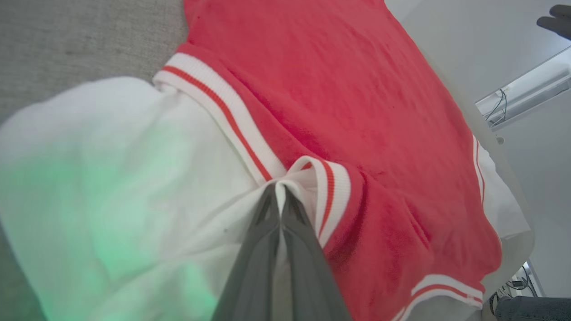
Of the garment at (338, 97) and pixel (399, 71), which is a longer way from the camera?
pixel (399, 71)

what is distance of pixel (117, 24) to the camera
9.4 cm

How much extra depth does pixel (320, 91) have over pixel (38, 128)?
7.6 cm

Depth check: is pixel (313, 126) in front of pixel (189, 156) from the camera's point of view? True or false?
false

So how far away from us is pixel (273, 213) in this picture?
7.7 cm

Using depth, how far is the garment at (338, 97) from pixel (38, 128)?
14.5 cm

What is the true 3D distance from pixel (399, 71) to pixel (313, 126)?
15.3 cm

